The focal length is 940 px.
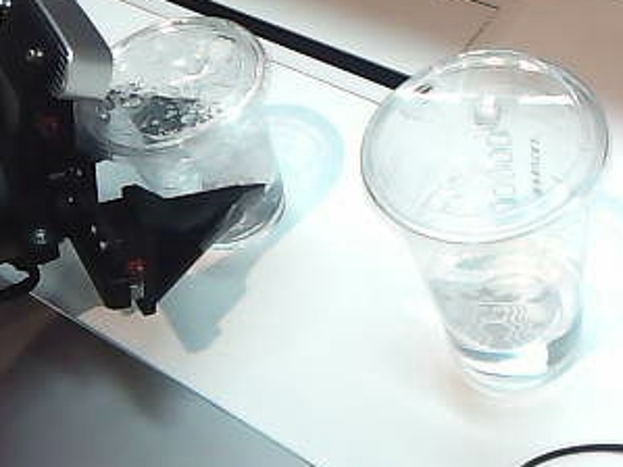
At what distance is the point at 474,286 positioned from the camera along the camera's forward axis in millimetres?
371

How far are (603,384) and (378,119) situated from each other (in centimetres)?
17.5

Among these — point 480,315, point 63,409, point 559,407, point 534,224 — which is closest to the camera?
point 534,224

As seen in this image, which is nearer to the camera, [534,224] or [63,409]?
[534,224]

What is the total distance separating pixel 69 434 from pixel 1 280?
0.370ft

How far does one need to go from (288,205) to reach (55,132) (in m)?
0.158

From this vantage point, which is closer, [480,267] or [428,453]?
[480,267]

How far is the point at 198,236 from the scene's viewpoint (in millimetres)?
481

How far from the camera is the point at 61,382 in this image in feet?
1.643

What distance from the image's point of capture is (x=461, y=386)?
0.462m

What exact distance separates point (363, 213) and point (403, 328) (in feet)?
0.264

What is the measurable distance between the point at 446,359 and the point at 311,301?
0.083 m

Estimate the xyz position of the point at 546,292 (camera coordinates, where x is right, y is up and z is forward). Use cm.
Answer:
(9.6, -2.5, 38.3)

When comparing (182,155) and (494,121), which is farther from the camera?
(182,155)

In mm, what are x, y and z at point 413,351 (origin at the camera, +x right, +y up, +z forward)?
(51, -59, 480)

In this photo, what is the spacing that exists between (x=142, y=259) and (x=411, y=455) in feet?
0.510

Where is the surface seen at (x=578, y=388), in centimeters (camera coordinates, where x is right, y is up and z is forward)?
(12.6, -7.4, 44.5)

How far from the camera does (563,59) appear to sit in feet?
1.881

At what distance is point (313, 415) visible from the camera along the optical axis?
474mm

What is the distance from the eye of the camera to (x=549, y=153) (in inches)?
13.60

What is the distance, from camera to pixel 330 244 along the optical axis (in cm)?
53.4

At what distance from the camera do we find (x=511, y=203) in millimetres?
339

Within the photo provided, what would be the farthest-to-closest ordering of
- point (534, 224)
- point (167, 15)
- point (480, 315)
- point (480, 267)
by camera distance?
point (167, 15)
point (480, 315)
point (480, 267)
point (534, 224)
